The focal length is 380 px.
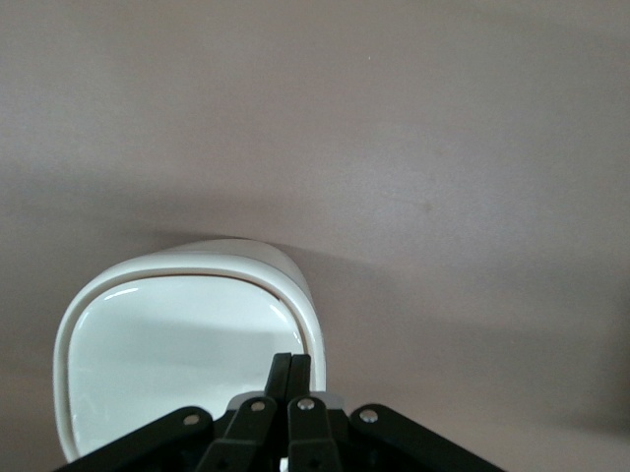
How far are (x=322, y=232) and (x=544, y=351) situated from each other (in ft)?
0.761

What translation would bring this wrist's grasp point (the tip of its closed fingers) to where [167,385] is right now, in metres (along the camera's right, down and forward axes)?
(-0.069, 0.024, 0.041)

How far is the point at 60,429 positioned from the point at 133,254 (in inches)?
5.96

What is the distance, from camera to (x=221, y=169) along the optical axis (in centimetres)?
31.3

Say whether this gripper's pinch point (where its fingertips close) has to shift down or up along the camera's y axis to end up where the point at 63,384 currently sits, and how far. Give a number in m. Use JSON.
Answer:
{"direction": "down", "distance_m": 0.022}

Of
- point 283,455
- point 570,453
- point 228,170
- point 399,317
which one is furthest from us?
point 570,453

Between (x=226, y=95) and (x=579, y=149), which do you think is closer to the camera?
(x=226, y=95)

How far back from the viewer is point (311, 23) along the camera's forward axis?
0.305 m

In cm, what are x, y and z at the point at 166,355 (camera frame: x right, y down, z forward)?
(-7.8, 6.1, 19.3)

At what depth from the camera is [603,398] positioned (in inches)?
13.84

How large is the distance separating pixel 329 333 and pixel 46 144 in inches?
11.04

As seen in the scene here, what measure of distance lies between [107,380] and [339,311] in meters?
0.186

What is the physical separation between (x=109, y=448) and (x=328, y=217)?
0.247m

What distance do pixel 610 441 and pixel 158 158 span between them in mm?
483

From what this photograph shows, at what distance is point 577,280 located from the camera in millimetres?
339

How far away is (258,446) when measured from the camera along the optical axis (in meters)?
0.089

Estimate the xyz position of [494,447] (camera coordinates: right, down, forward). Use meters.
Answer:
(0.163, 0.197, 0.350)

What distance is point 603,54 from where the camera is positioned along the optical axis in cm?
32.1

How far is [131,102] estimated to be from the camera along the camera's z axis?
0.304 meters

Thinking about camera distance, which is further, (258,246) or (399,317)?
(399,317)

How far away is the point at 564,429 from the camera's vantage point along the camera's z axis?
0.352 metres

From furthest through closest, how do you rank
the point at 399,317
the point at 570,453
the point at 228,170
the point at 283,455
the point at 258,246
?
the point at 570,453, the point at 399,317, the point at 228,170, the point at 258,246, the point at 283,455

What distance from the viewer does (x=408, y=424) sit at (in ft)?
0.326

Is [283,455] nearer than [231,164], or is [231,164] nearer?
[283,455]

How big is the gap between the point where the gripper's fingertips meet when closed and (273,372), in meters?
0.021

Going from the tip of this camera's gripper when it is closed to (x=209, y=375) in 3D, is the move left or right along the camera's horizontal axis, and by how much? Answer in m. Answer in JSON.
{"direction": "left", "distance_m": 0.047}

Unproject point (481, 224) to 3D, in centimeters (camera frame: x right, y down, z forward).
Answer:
(14.1, -1.0, 32.9)
